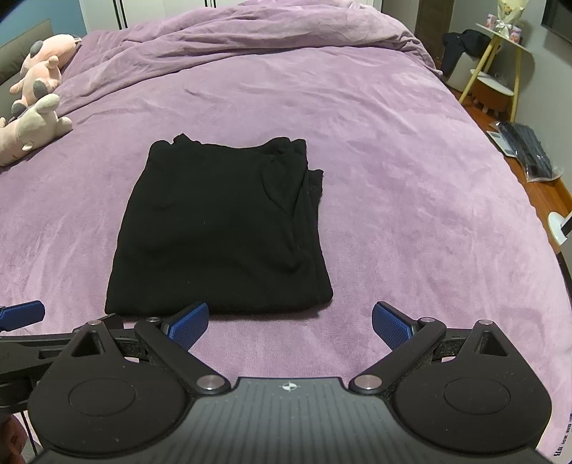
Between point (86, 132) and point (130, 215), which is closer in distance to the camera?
point (130, 215)

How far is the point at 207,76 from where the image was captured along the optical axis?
0.571 m

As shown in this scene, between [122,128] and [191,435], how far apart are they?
618 millimetres

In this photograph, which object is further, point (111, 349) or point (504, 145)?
point (504, 145)

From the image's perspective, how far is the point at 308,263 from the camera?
229 mm

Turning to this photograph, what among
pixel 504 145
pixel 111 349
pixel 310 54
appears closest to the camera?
pixel 111 349

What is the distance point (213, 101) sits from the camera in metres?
0.476

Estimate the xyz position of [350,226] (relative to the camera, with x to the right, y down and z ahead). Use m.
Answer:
(0.065, -0.015, 0.278)

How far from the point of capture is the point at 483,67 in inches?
46.63

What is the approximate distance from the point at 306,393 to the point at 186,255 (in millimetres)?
208

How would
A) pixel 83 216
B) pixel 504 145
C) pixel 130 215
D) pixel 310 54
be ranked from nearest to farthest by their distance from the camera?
1. pixel 130 215
2. pixel 83 216
3. pixel 310 54
4. pixel 504 145

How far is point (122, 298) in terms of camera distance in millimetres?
218

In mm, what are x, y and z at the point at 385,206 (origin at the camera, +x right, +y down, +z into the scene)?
(111, -40, 293)

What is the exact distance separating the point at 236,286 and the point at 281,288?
0.039 m

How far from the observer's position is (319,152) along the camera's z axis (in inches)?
14.01

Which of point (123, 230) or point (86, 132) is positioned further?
point (86, 132)

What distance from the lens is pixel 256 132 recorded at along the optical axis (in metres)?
0.394

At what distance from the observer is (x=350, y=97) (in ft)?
1.465

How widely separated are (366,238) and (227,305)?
152mm

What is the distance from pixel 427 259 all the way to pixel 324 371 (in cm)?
15.0

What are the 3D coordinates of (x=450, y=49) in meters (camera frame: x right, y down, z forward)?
(1.282, -1.522, 1.409)

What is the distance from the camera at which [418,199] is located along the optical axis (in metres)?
0.296

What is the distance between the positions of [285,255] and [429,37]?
11.344ft
